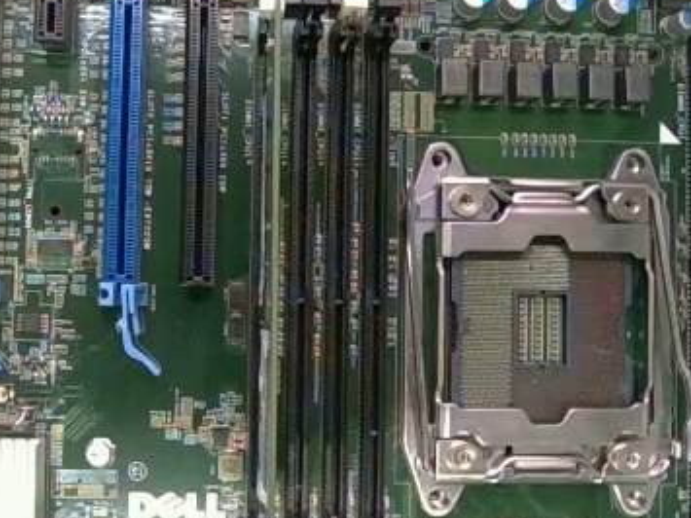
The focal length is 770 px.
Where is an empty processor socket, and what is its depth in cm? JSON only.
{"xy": [544, 310], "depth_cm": 21.2}
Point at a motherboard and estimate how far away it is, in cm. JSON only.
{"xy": [76, 427], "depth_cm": 20.9}
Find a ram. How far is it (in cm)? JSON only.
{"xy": [263, 273], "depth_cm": 21.1}
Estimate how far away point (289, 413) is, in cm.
20.9
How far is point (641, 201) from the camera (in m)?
0.213
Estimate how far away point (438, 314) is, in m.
0.211
